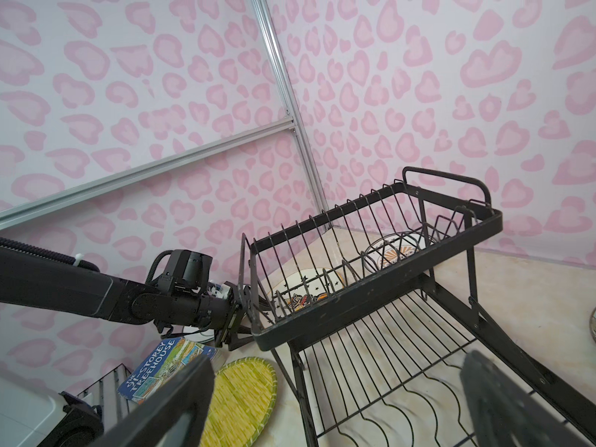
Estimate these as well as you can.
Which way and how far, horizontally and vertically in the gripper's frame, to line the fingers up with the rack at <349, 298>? right by 14 millimetres, then down by 67 millimetres
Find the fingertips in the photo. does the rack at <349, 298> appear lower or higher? higher
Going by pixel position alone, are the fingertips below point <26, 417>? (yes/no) no
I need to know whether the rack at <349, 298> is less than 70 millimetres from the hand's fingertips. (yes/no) no
